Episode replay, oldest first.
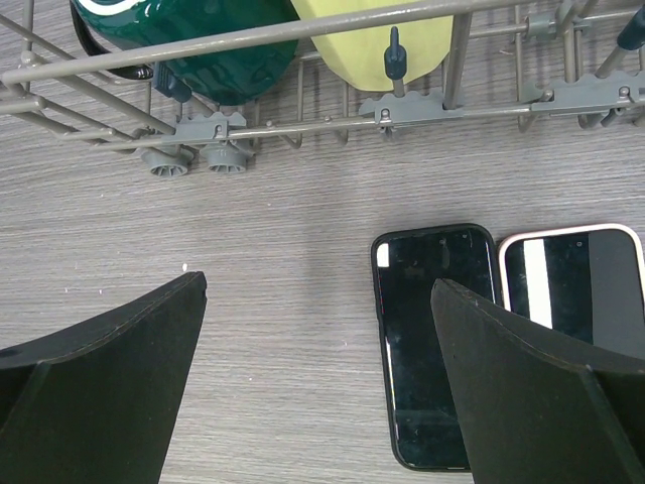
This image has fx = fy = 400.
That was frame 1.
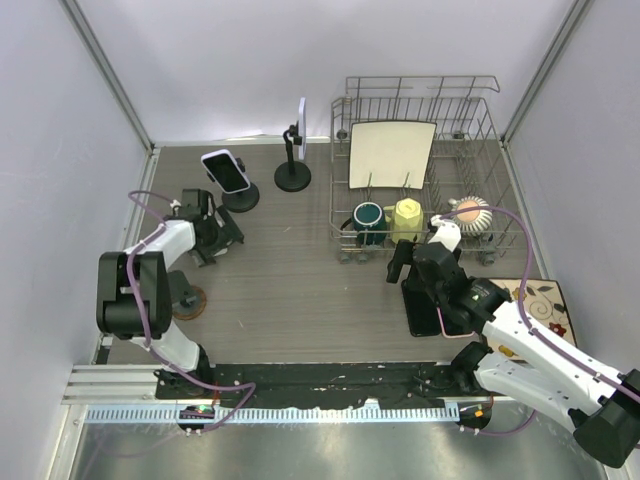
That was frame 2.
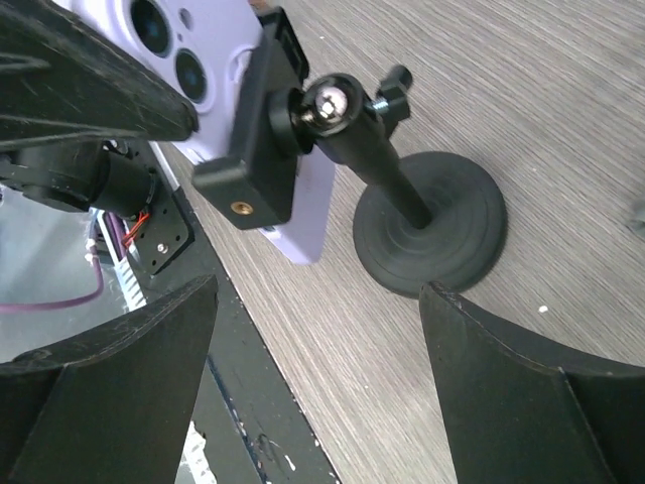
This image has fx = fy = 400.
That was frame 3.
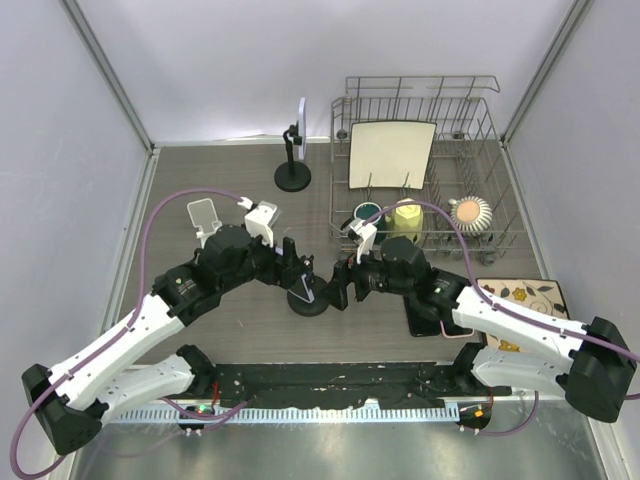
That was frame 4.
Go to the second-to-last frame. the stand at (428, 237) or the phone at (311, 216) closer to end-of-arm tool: The phone.
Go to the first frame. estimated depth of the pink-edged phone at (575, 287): 23 centimeters.
